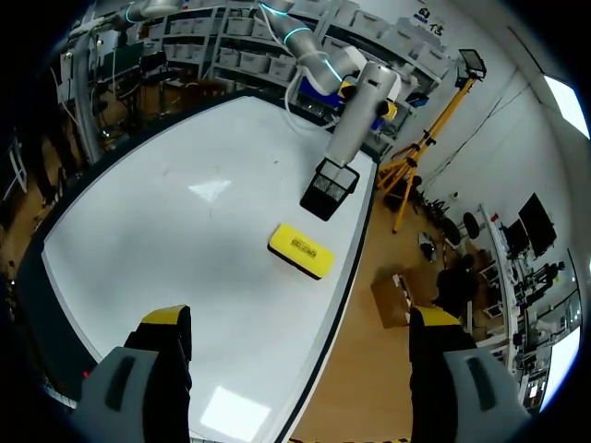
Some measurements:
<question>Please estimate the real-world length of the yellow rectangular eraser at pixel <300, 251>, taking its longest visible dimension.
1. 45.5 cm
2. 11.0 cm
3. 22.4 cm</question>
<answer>2</answer>
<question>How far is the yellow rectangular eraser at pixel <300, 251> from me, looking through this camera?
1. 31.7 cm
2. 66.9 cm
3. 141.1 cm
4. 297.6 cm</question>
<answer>1</answer>
